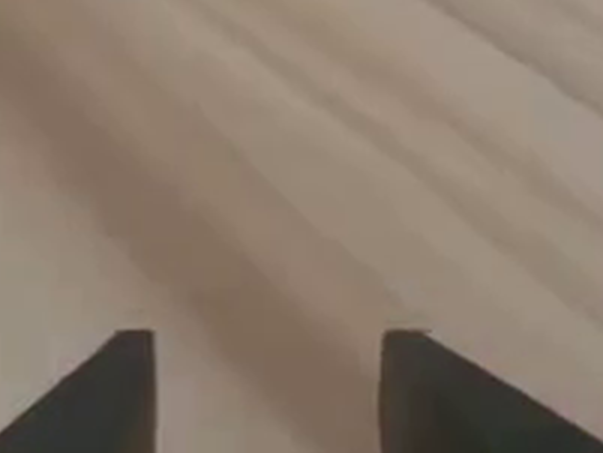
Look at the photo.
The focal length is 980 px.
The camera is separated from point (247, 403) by 29.8 centimetres.
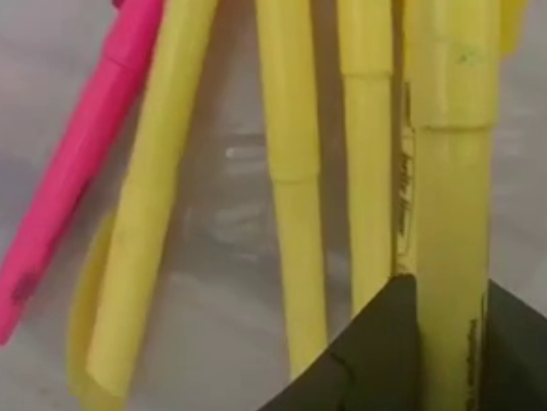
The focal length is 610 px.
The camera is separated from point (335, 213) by 15.5 centimetres.
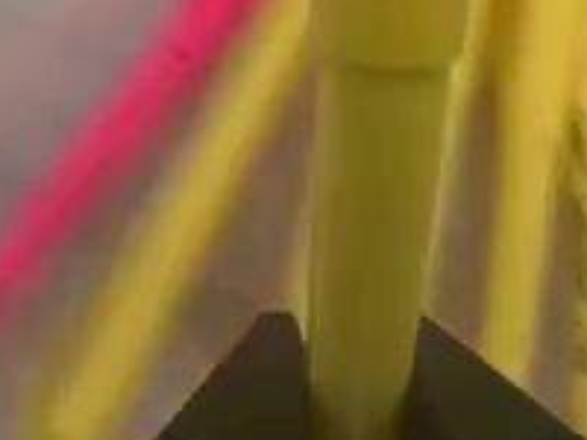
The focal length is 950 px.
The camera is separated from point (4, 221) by 19.3 centimetres.
